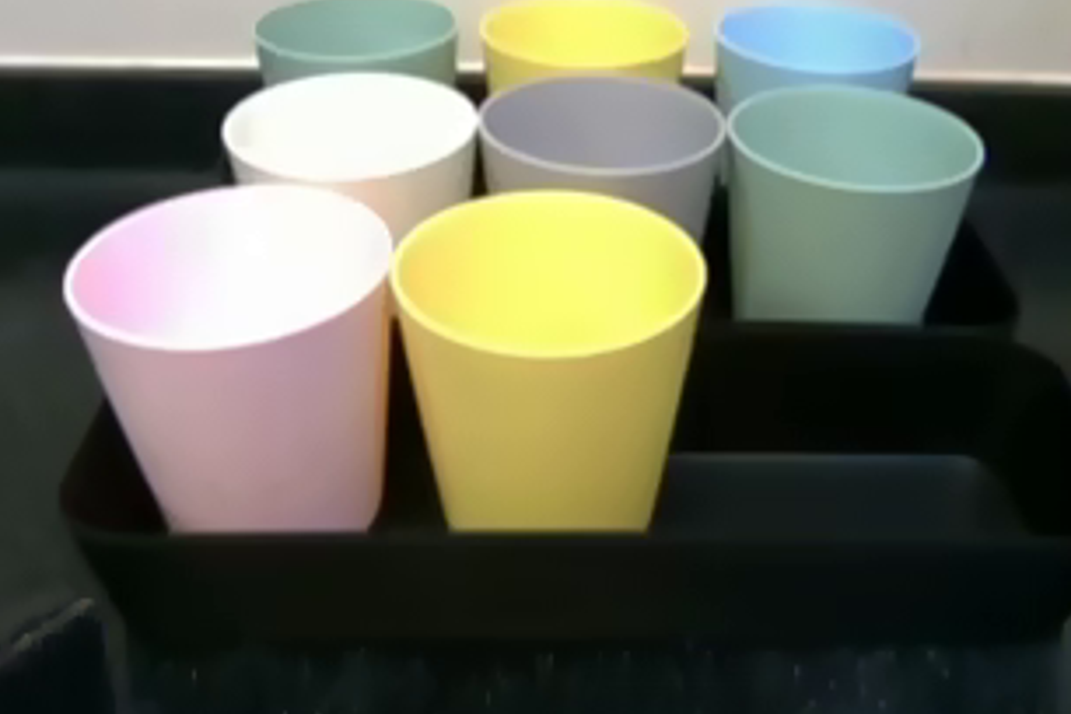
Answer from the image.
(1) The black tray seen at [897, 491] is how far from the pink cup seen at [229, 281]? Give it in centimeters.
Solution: Best guess: 20.0 centimeters.
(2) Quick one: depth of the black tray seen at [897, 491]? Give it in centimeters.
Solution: The camera is 33.8 centimeters from the black tray seen at [897, 491].
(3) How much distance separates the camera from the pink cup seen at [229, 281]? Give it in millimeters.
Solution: The camera is 291 millimeters from the pink cup seen at [229, 281].
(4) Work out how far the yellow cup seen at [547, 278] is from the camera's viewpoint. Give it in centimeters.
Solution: Looks like 30.2 centimeters.
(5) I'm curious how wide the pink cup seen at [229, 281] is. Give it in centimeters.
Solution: Something like 6.4 centimeters.
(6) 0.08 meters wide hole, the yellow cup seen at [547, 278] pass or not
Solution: Yes.
